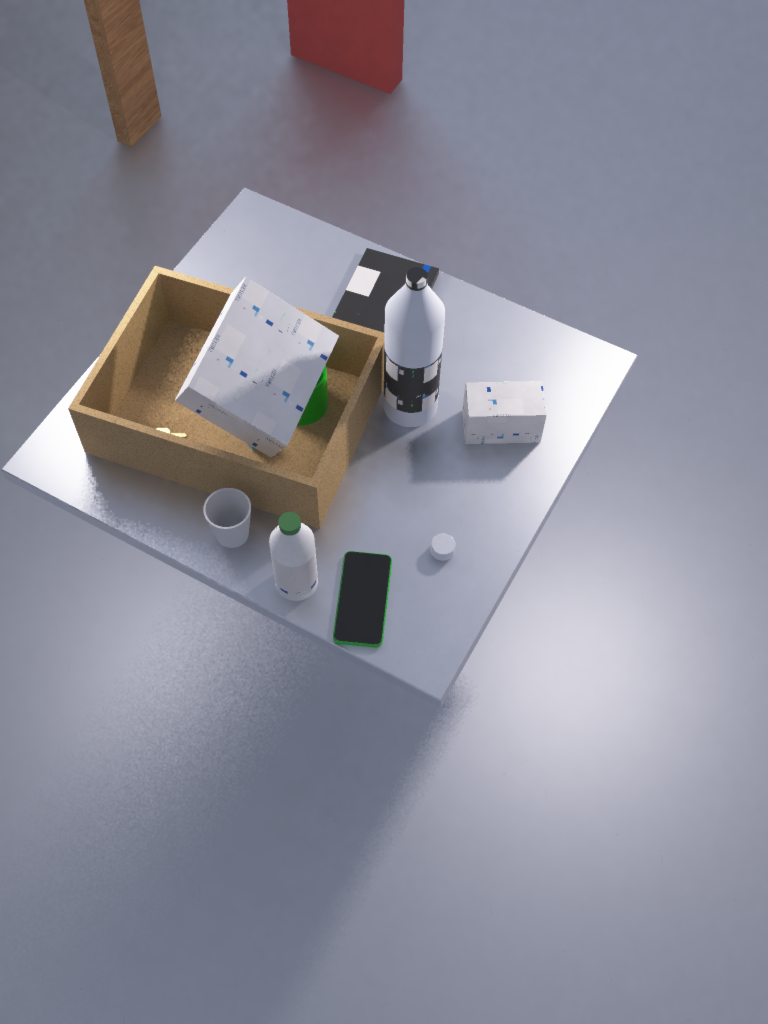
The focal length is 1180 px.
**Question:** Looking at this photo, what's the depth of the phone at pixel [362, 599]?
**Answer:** Seen from the camera, the phone at pixel [362, 599] lies at a depth of 173 cm.

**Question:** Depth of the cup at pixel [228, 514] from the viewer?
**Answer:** The camera sees the cup at pixel [228, 514] at a depth of 178 cm.

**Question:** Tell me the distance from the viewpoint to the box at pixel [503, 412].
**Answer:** From the lens, the box at pixel [503, 412] is about 181 cm away.

